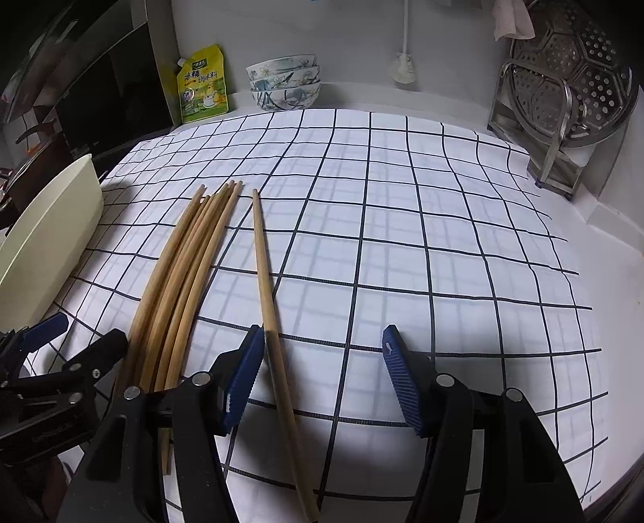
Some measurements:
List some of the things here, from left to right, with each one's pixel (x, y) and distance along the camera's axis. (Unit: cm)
wooden chopstick: [136, 376], 10.7 cm
wooden chopstick: [140, 321], 12.6 cm
wooden chopstick: [158, 329], 12.7 cm
wooden chopstick: [169, 342], 12.5 cm
floral ceramic bowl: [278, 66], 25.7 cm
wooden chopstick: [288, 424], 10.0 cm
floral ceramic bowl: [297, 77], 27.7 cm
floral ceramic bowl: [302, 97], 30.8 cm

